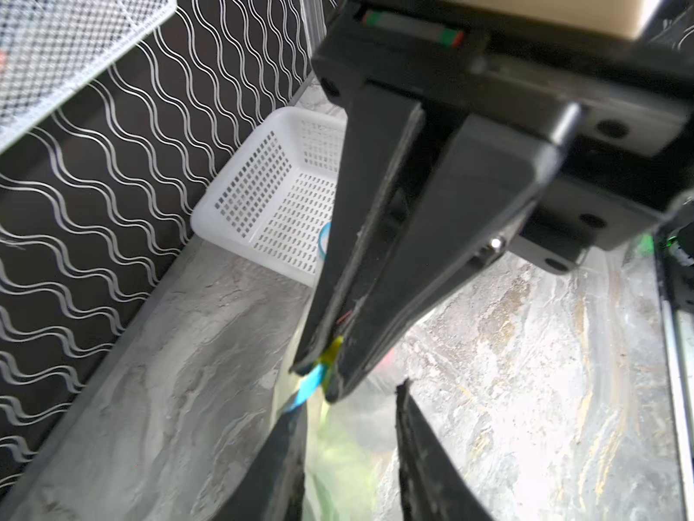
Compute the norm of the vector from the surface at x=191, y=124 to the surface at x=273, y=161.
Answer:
14.2 centimetres.
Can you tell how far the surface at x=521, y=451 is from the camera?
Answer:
35.4 centimetres.
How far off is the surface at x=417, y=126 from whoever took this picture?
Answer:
6.9 centimetres.
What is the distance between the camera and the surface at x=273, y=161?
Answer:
50.9 centimetres.
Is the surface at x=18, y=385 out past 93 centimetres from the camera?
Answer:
Nope.
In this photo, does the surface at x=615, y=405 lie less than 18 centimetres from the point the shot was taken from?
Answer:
Nope.
